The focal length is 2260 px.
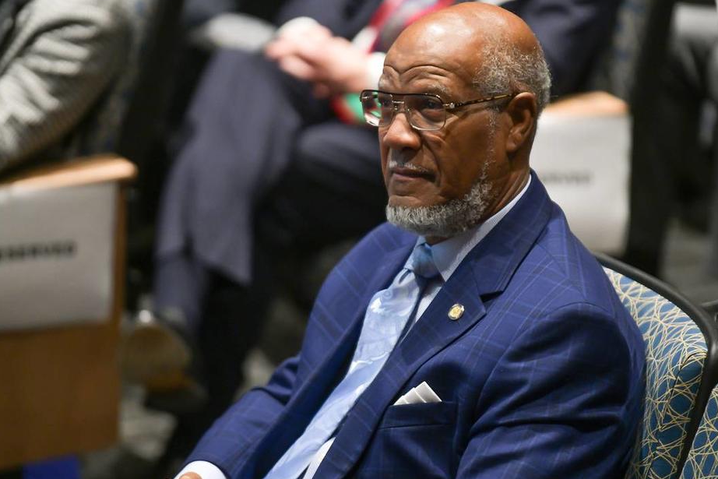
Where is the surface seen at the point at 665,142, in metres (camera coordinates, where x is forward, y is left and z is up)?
(5.08, -0.69, 0.22)

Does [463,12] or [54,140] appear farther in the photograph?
[54,140]

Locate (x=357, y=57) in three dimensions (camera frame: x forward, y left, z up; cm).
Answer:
(508, 0, 41)

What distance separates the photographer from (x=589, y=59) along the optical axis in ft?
16.6

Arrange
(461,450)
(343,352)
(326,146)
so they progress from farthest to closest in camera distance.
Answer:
(326,146) > (343,352) > (461,450)

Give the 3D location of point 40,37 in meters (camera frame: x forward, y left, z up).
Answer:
(4.48, 0.63, 0.40)

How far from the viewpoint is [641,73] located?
4.87 metres

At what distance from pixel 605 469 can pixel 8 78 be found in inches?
93.4

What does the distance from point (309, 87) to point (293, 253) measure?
0.41 metres

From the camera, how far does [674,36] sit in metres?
6.08

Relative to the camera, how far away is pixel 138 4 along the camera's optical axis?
4.91 m

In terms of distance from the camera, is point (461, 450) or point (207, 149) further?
point (207, 149)

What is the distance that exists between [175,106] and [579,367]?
398cm

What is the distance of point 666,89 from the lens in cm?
609

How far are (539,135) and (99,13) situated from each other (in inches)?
36.9

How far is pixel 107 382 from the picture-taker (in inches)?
187

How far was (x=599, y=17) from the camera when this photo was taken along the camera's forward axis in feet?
16.1

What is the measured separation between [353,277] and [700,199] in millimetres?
4661

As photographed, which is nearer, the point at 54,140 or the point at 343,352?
the point at 343,352

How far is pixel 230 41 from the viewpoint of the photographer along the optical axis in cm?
591

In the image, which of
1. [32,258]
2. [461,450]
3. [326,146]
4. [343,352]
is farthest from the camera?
[326,146]

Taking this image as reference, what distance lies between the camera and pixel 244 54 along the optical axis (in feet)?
18.1

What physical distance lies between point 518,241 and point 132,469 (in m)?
2.82
